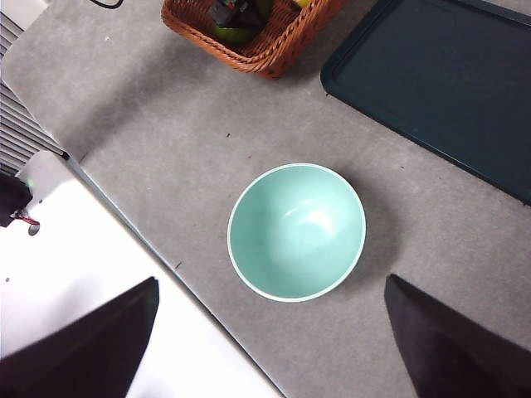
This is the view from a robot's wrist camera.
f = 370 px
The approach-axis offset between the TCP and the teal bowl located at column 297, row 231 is 8.8 in.
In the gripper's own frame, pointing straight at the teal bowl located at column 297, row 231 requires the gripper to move down.
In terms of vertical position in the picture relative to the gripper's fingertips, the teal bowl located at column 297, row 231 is further up.
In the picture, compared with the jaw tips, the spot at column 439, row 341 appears lower.
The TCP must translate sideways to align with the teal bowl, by 1.0 in to the right.
